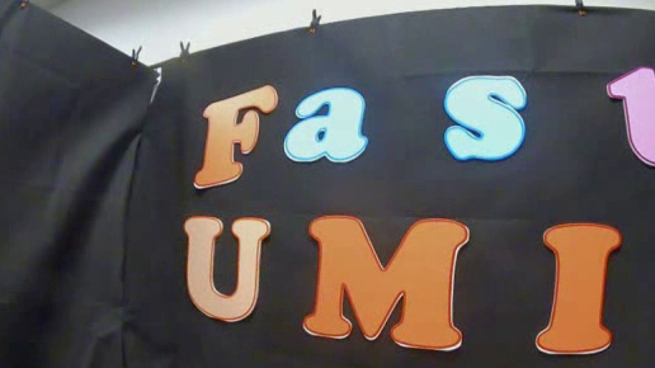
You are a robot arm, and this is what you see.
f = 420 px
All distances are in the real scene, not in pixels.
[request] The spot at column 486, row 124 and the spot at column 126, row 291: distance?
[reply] 1113 millimeters
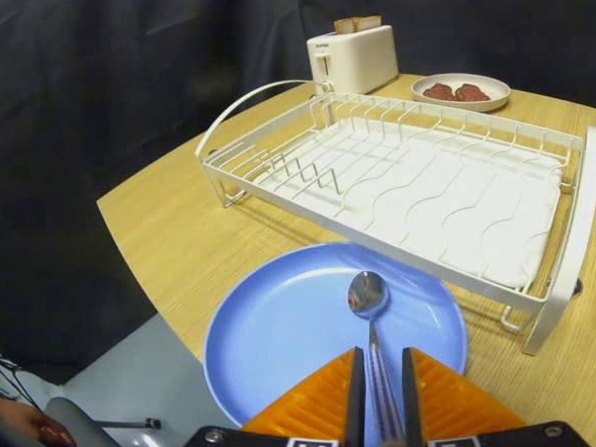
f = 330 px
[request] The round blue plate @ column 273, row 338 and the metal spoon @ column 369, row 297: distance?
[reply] 85 millimeters
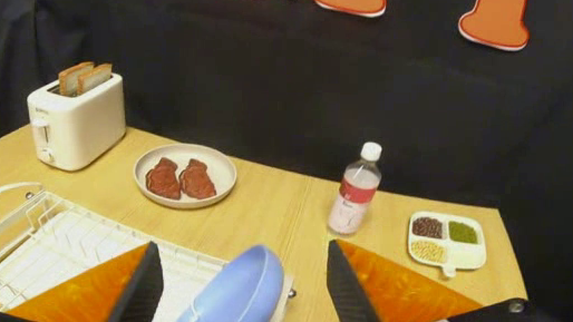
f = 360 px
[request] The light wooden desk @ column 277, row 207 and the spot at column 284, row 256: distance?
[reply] 126 millimeters
